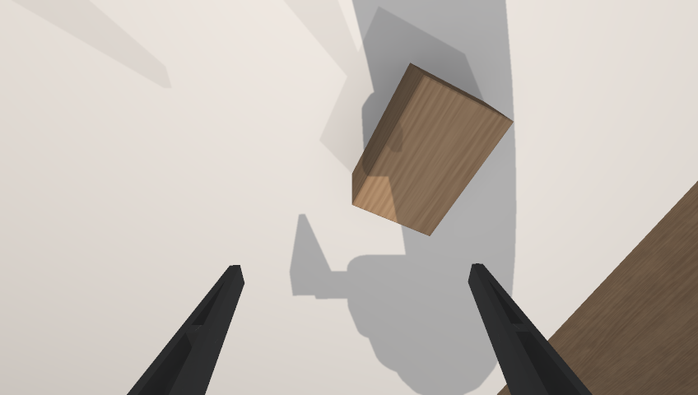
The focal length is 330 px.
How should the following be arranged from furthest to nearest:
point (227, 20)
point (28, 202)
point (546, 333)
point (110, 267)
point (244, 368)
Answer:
point (244, 368) > point (546, 333) > point (110, 267) > point (28, 202) > point (227, 20)

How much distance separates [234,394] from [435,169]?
31.9cm

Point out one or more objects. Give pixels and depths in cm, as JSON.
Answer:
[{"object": "block", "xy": [425, 151], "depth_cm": 15.9}]

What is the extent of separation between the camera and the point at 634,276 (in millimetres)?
1214

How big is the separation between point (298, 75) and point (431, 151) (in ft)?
0.28

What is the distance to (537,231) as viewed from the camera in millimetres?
231

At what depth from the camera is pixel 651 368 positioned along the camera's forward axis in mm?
1492

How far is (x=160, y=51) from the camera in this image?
0.17 m

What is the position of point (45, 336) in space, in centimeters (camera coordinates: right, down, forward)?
(-27.0, 12.3, 29.0)

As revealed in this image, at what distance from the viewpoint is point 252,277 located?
9.99 inches

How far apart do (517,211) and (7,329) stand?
43.2cm

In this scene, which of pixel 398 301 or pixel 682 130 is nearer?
pixel 682 130

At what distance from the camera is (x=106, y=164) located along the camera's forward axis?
0.21m

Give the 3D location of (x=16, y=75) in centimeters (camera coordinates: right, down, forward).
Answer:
(-18.4, -6.8, 18.0)

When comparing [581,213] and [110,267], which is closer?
[581,213]

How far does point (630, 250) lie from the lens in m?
0.24

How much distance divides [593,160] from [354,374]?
26.9 centimetres

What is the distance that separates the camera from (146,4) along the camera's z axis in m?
0.16
